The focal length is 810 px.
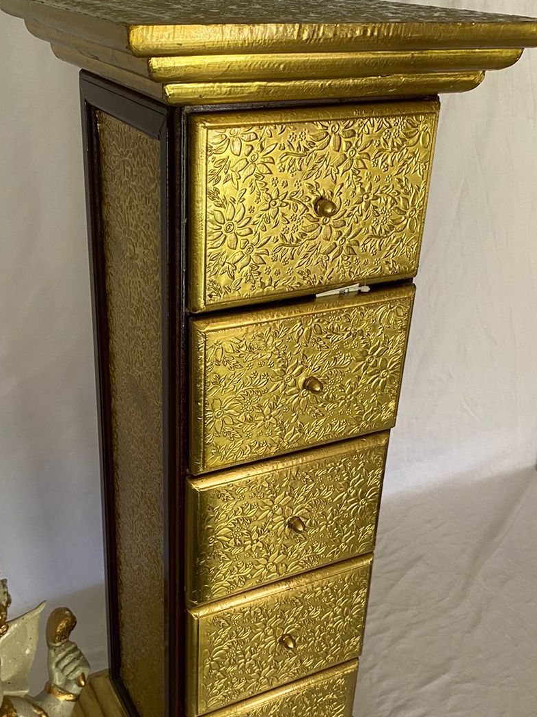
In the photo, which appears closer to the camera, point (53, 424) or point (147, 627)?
point (147, 627)

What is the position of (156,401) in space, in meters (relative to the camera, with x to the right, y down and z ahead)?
(-0.12, 0.05, 0.85)

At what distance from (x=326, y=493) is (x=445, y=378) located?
38.0 inches

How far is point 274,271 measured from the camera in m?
0.75

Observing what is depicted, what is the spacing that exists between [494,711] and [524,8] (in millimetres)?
1214

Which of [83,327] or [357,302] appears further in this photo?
[83,327]

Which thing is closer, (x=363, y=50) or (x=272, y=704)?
(x=363, y=50)

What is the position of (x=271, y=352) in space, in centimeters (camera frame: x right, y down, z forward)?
(0, -1, 79)

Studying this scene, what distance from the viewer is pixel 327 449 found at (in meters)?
0.88

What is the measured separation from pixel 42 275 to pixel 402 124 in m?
0.69

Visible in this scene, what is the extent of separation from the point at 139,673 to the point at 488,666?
0.64 metres

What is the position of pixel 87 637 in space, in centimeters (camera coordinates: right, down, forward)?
(-32, 49, 139)

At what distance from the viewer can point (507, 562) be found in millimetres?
1663

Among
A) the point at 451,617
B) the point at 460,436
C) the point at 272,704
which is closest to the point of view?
the point at 272,704

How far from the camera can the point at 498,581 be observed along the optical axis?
161 centimetres

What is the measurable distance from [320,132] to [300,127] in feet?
0.07

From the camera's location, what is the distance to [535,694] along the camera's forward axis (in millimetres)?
1329

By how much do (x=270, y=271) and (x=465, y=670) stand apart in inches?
36.8

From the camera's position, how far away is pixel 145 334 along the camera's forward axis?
85 cm

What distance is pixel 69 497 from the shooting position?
1.45 metres

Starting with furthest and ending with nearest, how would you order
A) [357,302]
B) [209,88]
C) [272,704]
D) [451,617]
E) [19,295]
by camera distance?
[451,617] > [19,295] > [272,704] > [357,302] > [209,88]

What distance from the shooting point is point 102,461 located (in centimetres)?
106

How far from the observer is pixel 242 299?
29.5 inches
